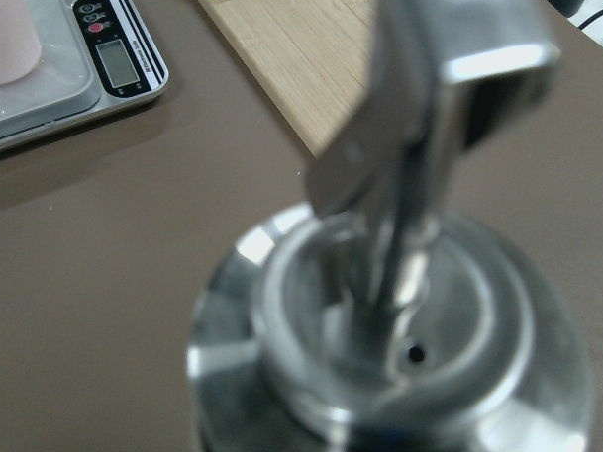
(1) From the camera's point of view, which is nearer: the spot at 297,349 or the spot at 433,139?
Options: the spot at 433,139 | the spot at 297,349
Solution: the spot at 433,139
(2) distance camera the spot at 416,329
Options: 6.9 cm | 4.1 cm | 11.6 cm
Solution: 11.6 cm
(3) Which has the lower depth value, the spot at 412,230 or the spot at 242,265?
Options: the spot at 412,230 | the spot at 242,265
Solution: the spot at 412,230
(4) Straight-line distance, the spot at 433,139 to the spot at 416,329?
Options: 5.8 cm | 1.9 cm | 3.3 cm
Solution: 5.8 cm
(5) Which is closest to the camera between the spot at 214,32 and the spot at 345,142?
Options: the spot at 214,32 | the spot at 345,142
Solution: the spot at 345,142
(6) What distance separates the spot at 345,142 from the spot at 242,265?
Options: 3.4 cm | 1.9 cm | 11.0 cm | 6.1 cm
Solution: 6.1 cm
